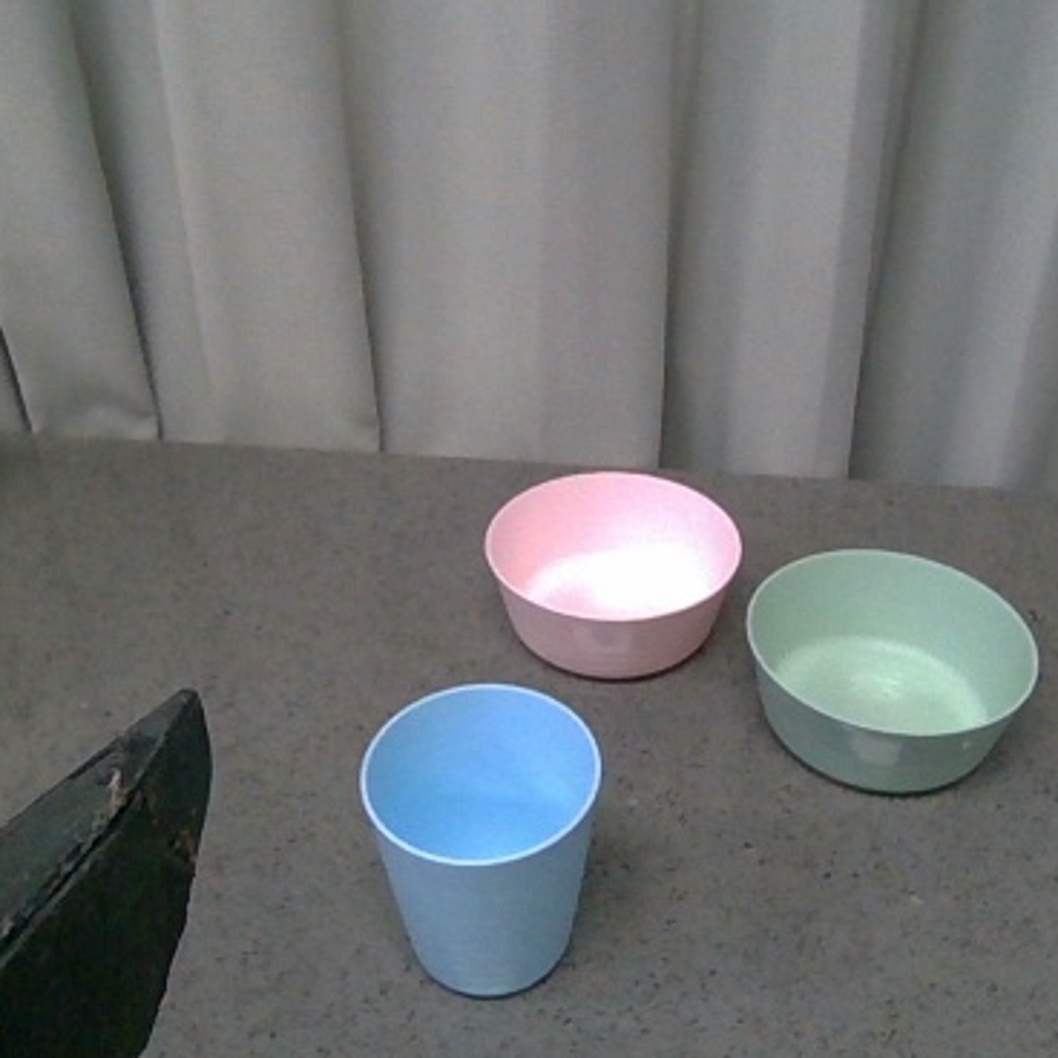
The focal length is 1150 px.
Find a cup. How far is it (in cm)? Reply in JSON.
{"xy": [481, 780], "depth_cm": 41.0}
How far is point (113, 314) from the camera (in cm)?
68.2
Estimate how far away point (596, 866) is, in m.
0.434
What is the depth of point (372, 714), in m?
0.507
